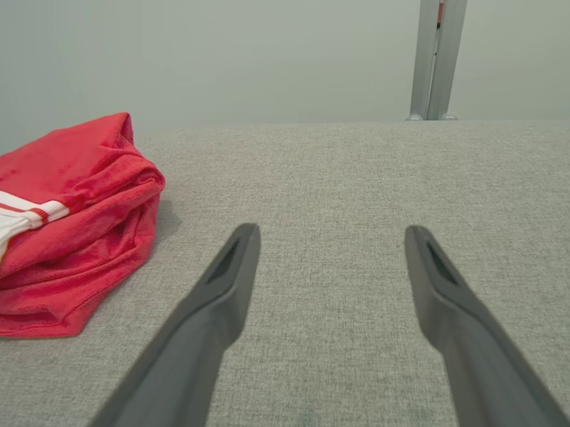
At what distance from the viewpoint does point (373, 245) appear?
22.2 cm

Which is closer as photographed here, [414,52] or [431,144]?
[431,144]

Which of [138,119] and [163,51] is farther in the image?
[138,119]

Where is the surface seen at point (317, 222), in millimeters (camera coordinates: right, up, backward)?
(23, -6, -246)

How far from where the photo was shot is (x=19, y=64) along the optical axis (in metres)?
0.699

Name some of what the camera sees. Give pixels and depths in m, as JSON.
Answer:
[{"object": "grey post", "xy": [447, 36], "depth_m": 0.600}]

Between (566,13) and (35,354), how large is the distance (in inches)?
31.60

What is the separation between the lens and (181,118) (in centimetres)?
73.6

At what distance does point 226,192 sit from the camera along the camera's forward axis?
290 millimetres

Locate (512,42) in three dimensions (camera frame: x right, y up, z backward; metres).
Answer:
(0.392, 0.296, -0.591)

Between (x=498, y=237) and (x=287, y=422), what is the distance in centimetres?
16.2

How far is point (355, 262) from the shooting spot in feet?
0.698

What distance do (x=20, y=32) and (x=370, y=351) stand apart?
2.620ft

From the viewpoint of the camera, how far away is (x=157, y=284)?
0.223 m

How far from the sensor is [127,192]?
23.0cm

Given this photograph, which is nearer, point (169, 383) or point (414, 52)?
point (169, 383)

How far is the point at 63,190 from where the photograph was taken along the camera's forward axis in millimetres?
233

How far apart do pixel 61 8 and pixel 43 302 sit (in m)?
0.631
